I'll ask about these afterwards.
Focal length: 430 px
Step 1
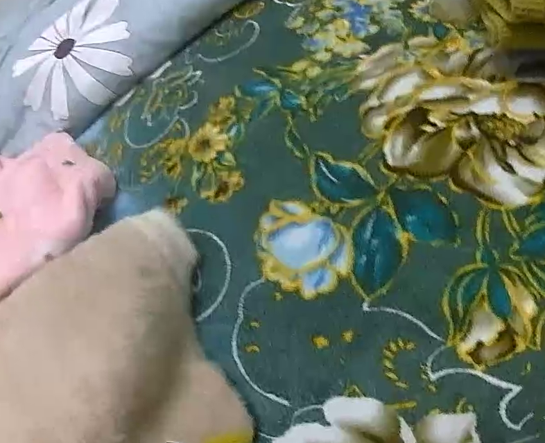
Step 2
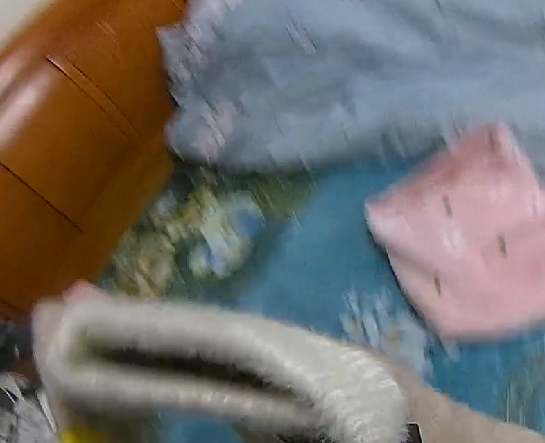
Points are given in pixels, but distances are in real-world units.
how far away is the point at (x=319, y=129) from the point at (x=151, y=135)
Around 47.3 cm.
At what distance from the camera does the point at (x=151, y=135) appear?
Around 107.0 cm.
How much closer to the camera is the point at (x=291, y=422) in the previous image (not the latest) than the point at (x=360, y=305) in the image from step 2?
34.1 cm.
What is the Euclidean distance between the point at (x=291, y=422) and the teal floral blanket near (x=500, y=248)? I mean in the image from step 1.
Around 18.9 cm.
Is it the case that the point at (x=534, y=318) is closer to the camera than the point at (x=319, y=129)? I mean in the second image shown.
Yes.
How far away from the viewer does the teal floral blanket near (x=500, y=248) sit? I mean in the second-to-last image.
Around 25.7 cm.
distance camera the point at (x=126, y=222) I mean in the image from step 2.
Around 108.0 cm.
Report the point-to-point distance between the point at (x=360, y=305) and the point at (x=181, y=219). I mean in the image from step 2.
Around 51.4 cm.
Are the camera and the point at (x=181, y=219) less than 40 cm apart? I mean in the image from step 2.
No.
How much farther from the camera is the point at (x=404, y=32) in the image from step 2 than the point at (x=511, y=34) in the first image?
52.8 cm.
